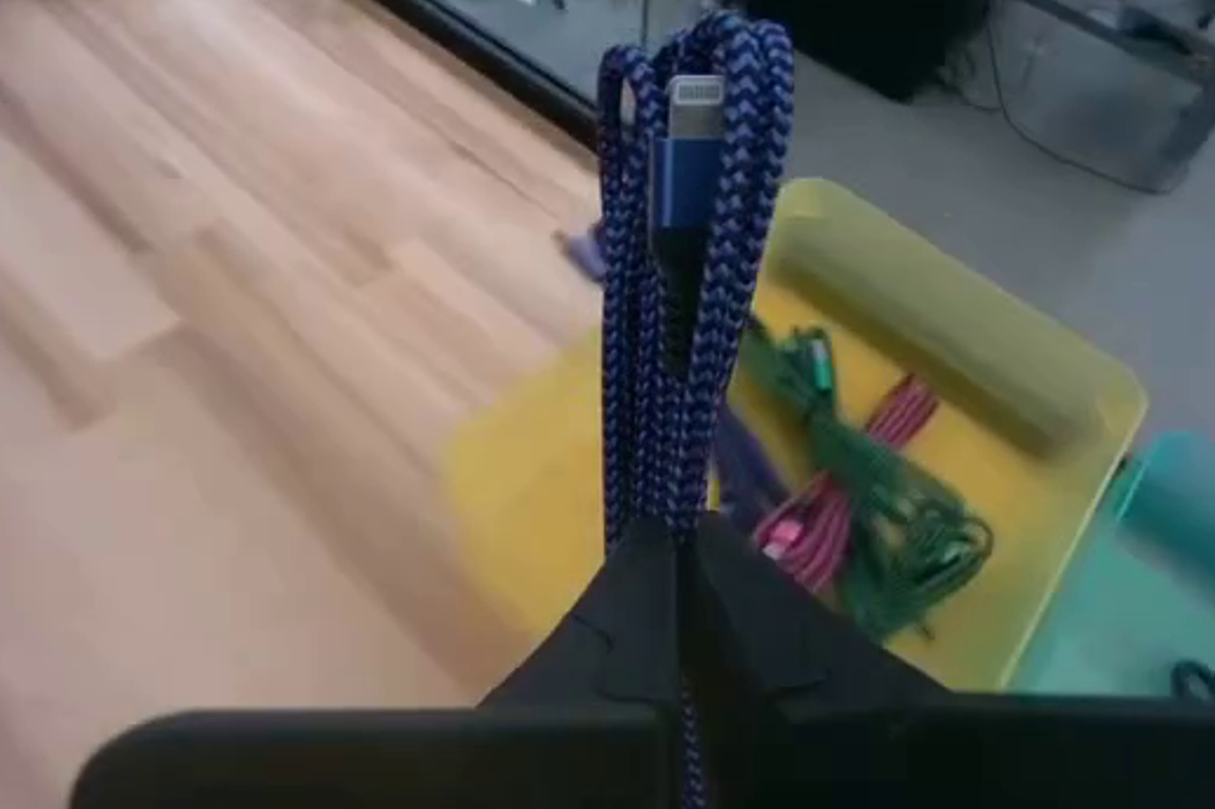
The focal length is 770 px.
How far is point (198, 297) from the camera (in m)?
0.357
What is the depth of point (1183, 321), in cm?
195.0
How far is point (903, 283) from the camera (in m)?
0.380
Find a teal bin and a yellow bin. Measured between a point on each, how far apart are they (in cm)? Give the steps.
Teal bin: pixel (1209, 579), depth ≈ 34.1 cm
Yellow bin: pixel (1025, 436), depth ≈ 37.3 cm
Gap in the image plane ≈ 9.1 cm
Depth gap = 37.3 - 34.1 = 3.2 cm
Total distance = √(gap in the image plane² + depth gap²) = √(9.1² + 3.2²) = 9.6 cm
